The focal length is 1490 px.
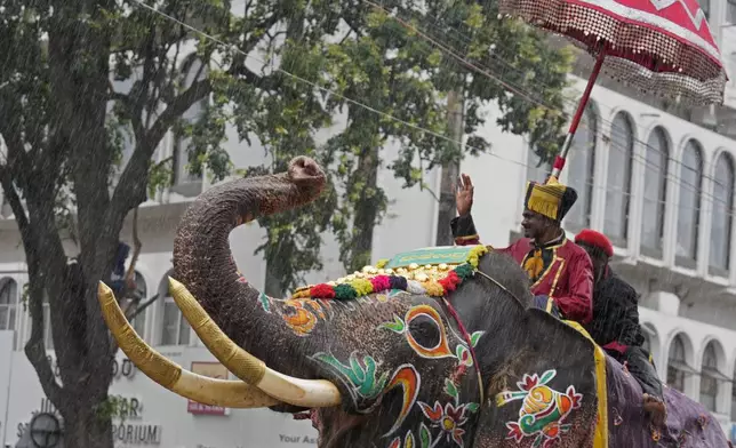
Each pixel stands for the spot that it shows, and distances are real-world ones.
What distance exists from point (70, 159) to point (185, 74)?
1.76 meters

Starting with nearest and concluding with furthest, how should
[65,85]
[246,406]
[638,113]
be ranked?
[246,406] → [65,85] → [638,113]

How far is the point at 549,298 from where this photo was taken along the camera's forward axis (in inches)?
229

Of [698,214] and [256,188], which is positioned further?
[698,214]

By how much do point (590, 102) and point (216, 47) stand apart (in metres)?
7.85

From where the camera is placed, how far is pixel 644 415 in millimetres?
5910

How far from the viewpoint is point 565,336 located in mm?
5508

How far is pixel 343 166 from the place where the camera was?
1510cm

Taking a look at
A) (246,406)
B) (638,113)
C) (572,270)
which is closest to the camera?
(246,406)

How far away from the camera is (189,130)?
1494cm

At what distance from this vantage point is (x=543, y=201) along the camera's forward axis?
20.3 feet

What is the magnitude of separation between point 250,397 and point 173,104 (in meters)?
11.0

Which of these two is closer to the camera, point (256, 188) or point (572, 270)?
point (256, 188)

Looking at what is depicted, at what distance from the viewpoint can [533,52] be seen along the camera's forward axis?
15.5 m

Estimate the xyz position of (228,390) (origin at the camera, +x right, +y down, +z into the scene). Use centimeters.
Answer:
(-44, 52, 465)

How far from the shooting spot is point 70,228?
56.9 feet

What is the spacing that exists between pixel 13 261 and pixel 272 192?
2112cm

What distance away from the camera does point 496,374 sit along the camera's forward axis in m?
5.47

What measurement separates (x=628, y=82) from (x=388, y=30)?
7669mm

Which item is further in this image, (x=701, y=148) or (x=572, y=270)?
(x=701, y=148)

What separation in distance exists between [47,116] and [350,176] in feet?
10.4

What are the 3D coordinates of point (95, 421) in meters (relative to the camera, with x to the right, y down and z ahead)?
(-2.78, 2.01, 15.20)

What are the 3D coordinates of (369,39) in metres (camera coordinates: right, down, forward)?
(0.02, -1.82, 14.63)
